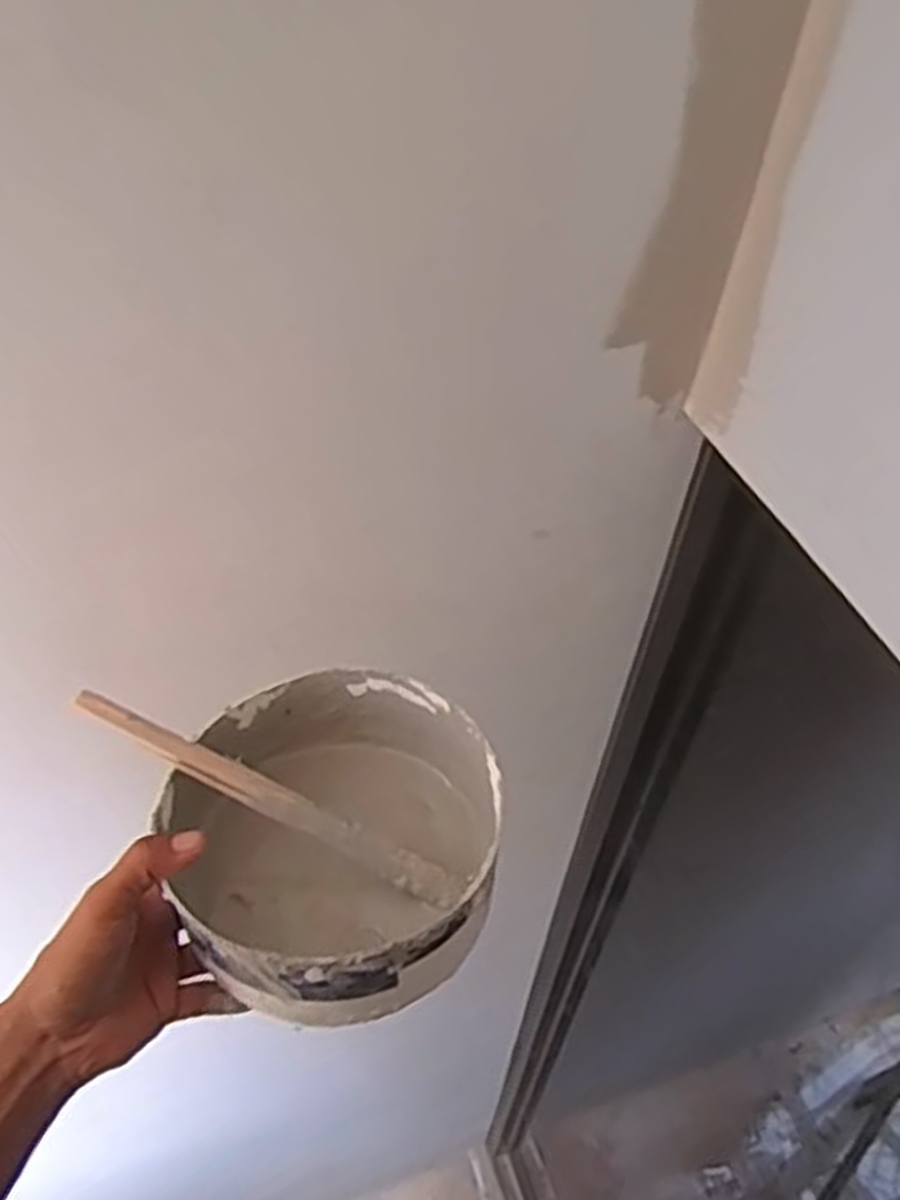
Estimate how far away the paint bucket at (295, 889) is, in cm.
53.5
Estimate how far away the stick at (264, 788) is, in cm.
52.3
